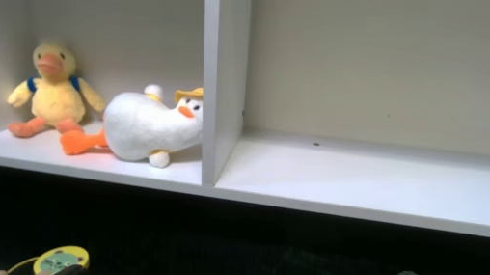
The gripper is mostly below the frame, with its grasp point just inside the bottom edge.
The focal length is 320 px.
Q1. How far to go forward till I'm level with the plush duck at x=55, y=90? No need to be exact.
A1. Looking down the gripper's axis, the fingertips are behind the plush duck at x=55, y=90 by 14 inches.

Q2. Give the horizontal offset in the image from the fingertips to the plush duck at x=55, y=90. No need to be exact.
A2. To be in line with the plush duck at x=55, y=90, the fingertips should slide 10 inches left.

